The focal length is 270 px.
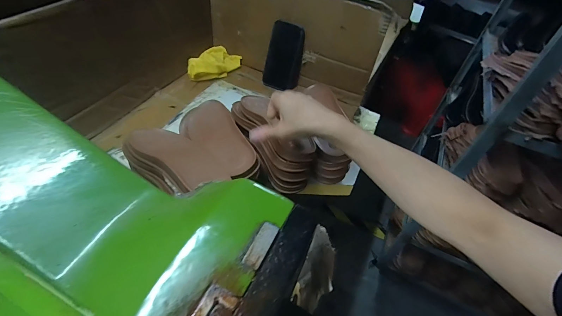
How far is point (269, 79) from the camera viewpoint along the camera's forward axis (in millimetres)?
761

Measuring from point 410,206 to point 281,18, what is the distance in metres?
0.563

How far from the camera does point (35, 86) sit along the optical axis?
46.9cm

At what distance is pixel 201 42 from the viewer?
2.599 feet

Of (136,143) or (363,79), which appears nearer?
(136,143)

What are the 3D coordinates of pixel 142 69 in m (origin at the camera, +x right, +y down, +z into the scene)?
(-0.334, -0.214, 0.665)

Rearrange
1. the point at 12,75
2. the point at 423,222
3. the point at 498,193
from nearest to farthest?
the point at 423,222, the point at 12,75, the point at 498,193

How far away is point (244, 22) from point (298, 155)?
1.620 feet

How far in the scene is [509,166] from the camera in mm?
644

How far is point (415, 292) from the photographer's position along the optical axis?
1143mm

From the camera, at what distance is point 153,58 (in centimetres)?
67.9

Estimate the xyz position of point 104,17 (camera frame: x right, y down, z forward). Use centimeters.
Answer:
(-35.7, -28.3, 55.5)

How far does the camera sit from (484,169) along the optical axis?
0.651 meters

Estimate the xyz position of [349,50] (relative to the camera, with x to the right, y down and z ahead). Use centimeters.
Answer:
(16.9, -26.5, 68.0)

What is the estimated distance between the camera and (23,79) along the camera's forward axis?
17.65 inches

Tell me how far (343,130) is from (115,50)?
1.767 ft

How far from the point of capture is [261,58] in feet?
2.634

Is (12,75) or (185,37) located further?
(185,37)

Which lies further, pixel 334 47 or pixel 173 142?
pixel 334 47

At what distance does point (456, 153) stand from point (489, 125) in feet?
0.750

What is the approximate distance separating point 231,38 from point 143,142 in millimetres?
473

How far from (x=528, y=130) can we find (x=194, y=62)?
30.20 inches

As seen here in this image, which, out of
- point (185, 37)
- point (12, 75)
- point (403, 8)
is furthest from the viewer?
point (403, 8)
